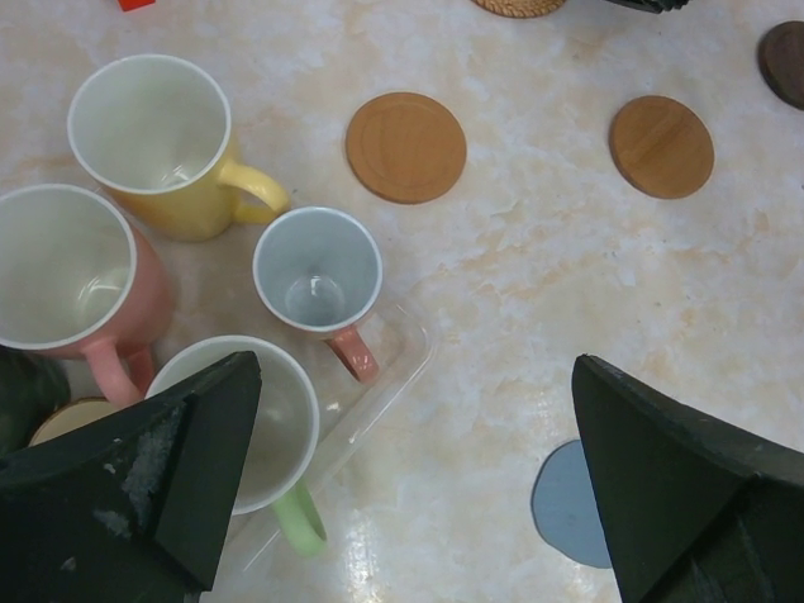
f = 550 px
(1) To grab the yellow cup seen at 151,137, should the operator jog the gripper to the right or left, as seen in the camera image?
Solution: Left
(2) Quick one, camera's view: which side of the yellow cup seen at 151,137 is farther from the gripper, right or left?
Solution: Left
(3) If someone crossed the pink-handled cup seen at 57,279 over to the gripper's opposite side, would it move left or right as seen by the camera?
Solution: Right
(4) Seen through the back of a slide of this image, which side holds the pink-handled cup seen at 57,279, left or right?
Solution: Right
